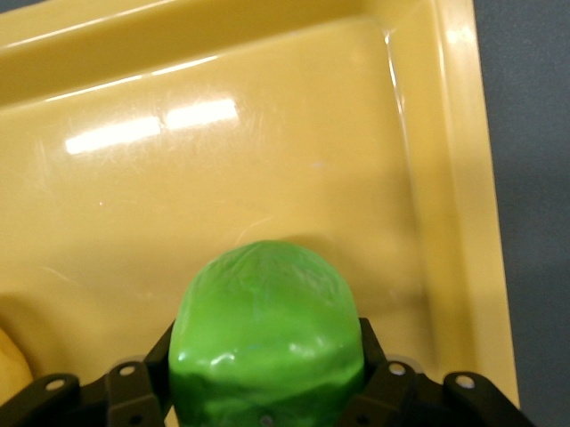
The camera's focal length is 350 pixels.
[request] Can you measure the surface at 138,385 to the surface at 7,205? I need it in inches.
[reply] 5.3 inches
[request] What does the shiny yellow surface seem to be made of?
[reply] Plastic
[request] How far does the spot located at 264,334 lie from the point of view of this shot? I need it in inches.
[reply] 4.0 inches
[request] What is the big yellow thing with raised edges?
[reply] A tray
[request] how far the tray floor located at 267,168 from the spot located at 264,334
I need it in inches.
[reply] 3.2 inches
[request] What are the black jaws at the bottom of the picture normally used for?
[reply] Gripping and picking things up
